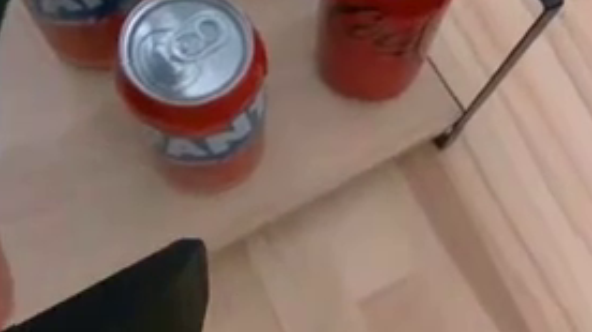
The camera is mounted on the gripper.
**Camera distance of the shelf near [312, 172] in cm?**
The camera is 40.7 cm from the shelf near [312, 172].

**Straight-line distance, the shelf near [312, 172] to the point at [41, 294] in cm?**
~15.7 cm

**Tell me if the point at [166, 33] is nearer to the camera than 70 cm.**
yes

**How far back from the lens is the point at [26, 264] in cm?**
Its depth is about 38.7 cm.

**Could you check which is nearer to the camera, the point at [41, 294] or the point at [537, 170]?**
Closer: the point at [41, 294]

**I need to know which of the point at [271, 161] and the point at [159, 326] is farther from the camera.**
It's the point at [271, 161].

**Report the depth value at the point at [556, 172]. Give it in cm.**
Roughly 46.1 cm.

